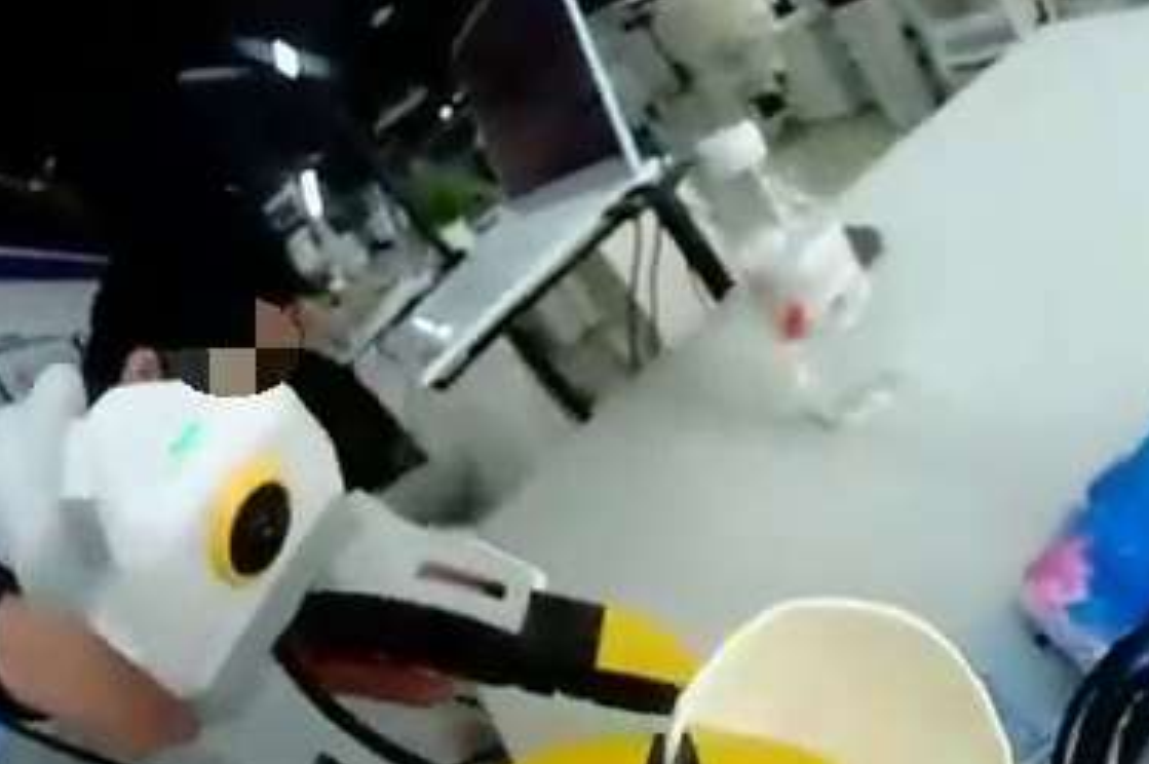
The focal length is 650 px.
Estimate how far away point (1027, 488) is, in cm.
26.0
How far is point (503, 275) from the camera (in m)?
0.55
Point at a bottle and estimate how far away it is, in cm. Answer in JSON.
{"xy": [793, 257], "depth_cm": 30.8}
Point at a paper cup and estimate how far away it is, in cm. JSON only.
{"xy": [842, 679], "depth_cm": 11.6}
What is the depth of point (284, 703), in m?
0.13
